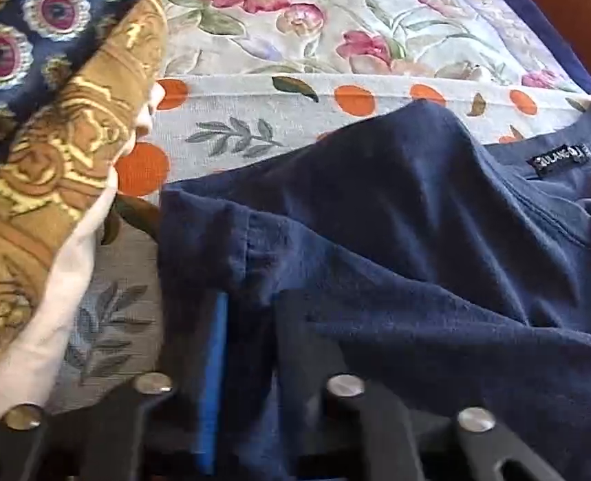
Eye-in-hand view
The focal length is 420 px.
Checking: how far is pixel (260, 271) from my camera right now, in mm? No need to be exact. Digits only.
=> 113
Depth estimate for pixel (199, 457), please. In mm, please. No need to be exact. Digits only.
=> 63
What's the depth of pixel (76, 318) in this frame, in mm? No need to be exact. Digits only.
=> 118
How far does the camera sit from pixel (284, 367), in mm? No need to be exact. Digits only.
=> 85
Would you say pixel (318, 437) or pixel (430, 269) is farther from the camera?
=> pixel (430, 269)
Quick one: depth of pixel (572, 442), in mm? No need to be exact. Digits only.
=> 100
